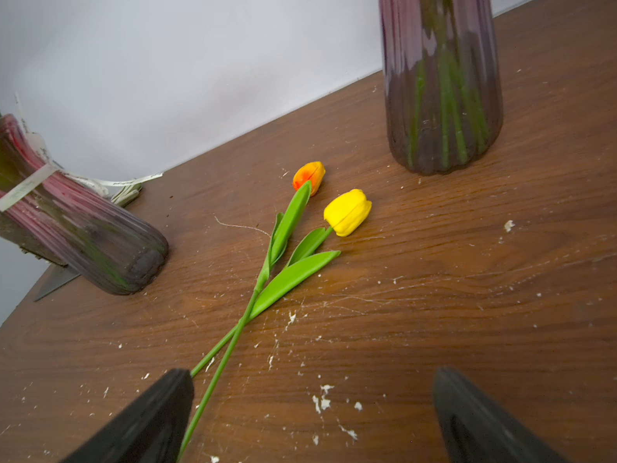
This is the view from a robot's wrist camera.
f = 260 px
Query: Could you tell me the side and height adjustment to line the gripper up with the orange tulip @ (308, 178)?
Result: 0.8 centimetres right and 0.2 centimetres up
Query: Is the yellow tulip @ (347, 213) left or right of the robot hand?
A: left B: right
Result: B
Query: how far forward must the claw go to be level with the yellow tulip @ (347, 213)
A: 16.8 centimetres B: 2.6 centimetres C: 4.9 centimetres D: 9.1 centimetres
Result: A
